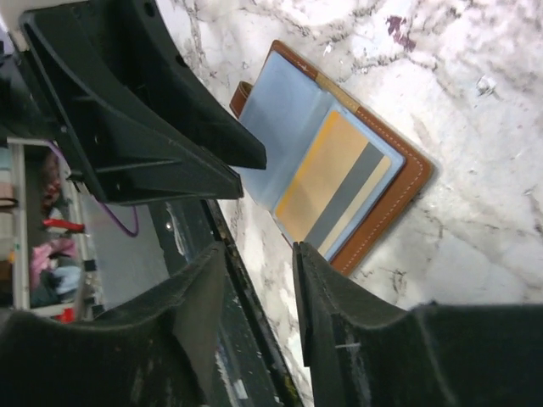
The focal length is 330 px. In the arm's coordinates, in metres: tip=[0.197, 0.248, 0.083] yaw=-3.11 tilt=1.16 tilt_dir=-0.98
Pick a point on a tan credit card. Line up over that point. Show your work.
Tan credit card: pixel (342, 169)
Going straight down, the gripper lands at: (352, 240)
Error right in the image ≈ -0.005 m
Error up in the image ≈ 0.041 m
Image right, in the arm's axes = (cos(yaw), sin(yaw)) = (cos(-3.11), sin(-3.11)) = (-1.000, -0.032)
Image up, in the arm's axes = (-sin(yaw), cos(yaw)) = (0.032, -1.000)
Move = error right · image right + error up · image up = -0.005 · (-1.000, -0.032) + 0.041 · (0.032, -1.000) = (0.006, -0.041) m
New position = tip + move = (0.197, 0.248) + (0.006, -0.041) = (0.203, 0.207) m
Distance to move = √(0.006² + (-0.041)²) = 0.041 m
Lined up before moving (within 0.02 m)? 0.041 ≥ 0.02, so no
